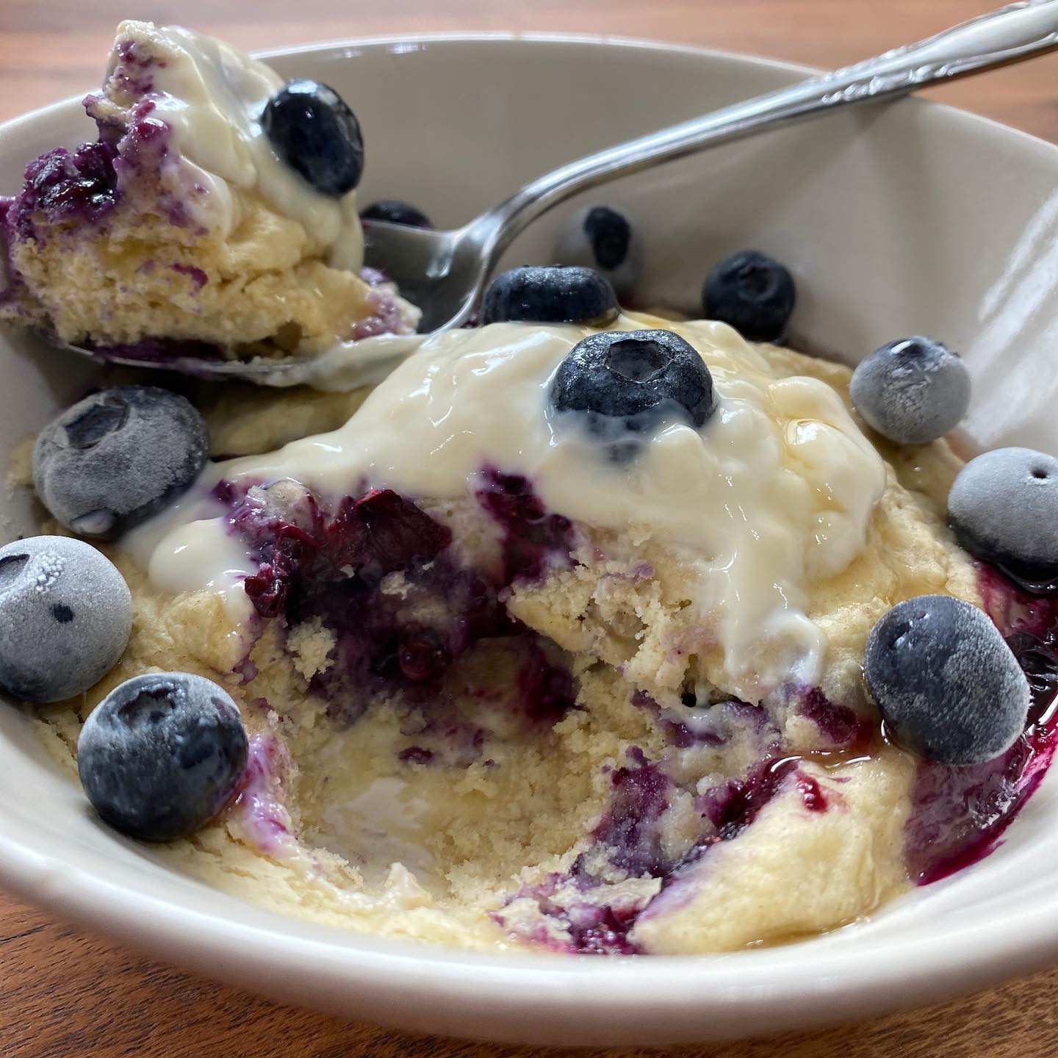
Width across the blueberry at (117,458), please. -> 1.6 centimeters
What's the range from the camera to the blueberry at (117,458)? -> 13.3 centimeters
